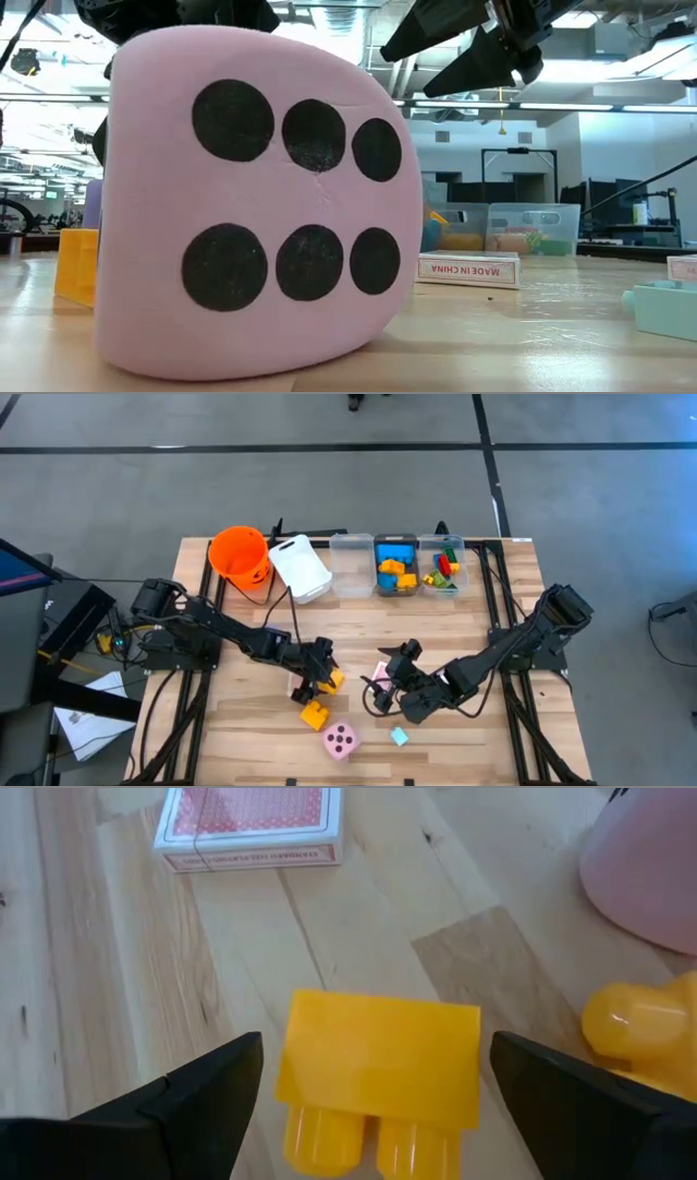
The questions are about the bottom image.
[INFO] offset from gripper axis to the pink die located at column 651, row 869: 92 mm to the right; 53 mm up
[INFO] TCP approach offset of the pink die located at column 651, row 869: 30 mm
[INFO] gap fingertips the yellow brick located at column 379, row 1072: 8 mm
